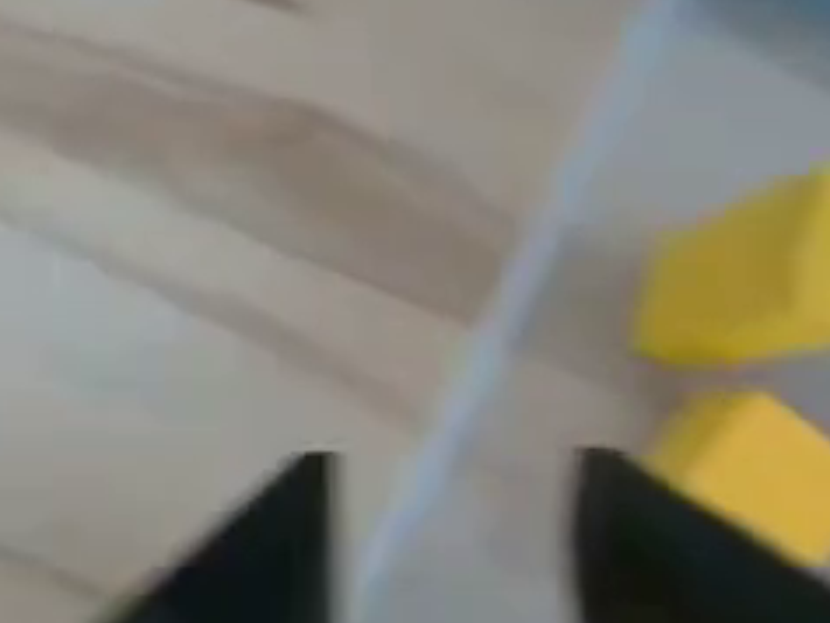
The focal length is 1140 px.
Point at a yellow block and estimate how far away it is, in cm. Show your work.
Pixel: (772, 281)
Edges: (761, 189), (789, 351)
Apparent span = √((789 - 761)² + (351 - 189)²) = 164 px
Physical span ≈ 3.1 cm
Depth = focal length · physical span / apparent span = 1140 · 3.1 / 164 = 21.5 cm
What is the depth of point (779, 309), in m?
0.192
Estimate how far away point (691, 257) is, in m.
0.229
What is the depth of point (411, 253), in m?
0.242
